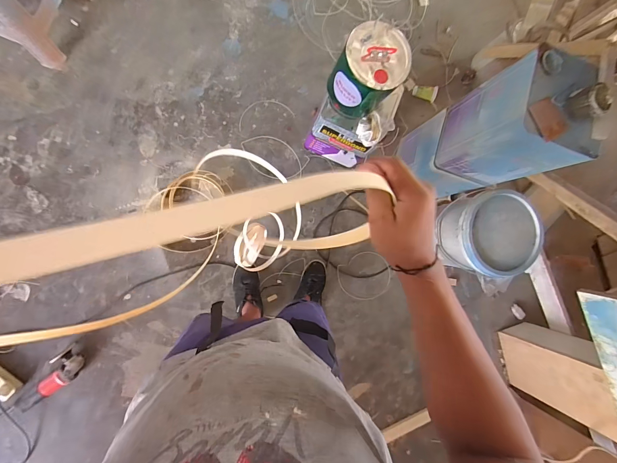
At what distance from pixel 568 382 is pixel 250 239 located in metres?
1.255

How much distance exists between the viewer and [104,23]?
1247mm

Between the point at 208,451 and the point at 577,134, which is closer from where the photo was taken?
the point at 208,451

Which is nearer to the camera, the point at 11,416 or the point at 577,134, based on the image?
the point at 577,134

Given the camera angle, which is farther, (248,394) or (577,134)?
(577,134)

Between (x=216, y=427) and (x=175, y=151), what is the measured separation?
1204mm

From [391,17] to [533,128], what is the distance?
1.052 m

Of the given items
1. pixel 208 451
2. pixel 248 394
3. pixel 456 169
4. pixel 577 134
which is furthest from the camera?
pixel 456 169

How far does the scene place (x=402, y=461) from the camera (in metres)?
1.403

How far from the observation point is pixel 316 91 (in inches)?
56.48

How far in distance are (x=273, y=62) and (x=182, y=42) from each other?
14.57 inches

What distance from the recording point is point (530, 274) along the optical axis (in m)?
1.402

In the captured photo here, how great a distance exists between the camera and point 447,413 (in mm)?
333

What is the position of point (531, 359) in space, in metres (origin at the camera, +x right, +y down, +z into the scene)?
(0.922, 0.532, 1.310)

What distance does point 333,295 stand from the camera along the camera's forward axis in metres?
1.394

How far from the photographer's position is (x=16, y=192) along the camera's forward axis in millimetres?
1169

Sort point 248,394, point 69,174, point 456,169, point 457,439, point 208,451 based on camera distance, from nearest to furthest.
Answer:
point 208,451, point 248,394, point 457,439, point 456,169, point 69,174

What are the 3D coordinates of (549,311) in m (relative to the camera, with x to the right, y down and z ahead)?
(1.053, 0.348, 1.382)

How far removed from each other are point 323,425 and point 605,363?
1.125 meters

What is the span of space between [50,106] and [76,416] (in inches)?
45.63

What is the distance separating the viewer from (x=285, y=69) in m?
1.369

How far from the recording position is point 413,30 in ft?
4.927

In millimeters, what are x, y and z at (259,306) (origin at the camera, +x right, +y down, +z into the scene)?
(-194, 300, 1260)
